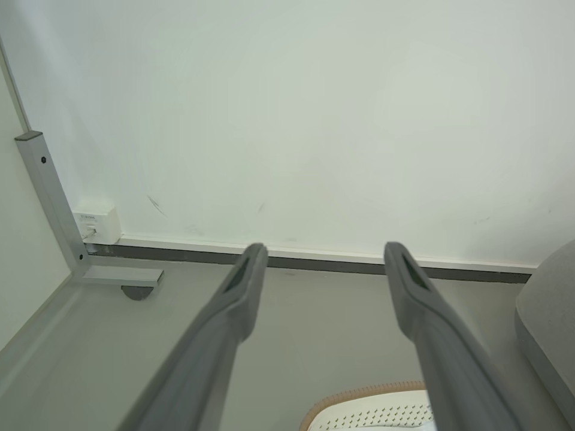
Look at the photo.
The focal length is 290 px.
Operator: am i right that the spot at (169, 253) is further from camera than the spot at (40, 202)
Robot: Yes.
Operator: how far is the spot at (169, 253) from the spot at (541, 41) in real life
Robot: approx 99.6 centimetres
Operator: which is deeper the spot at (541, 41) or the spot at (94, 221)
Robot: The spot at (94, 221) sits farther back.
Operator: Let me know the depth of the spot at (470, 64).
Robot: The depth is 56.1 centimetres.
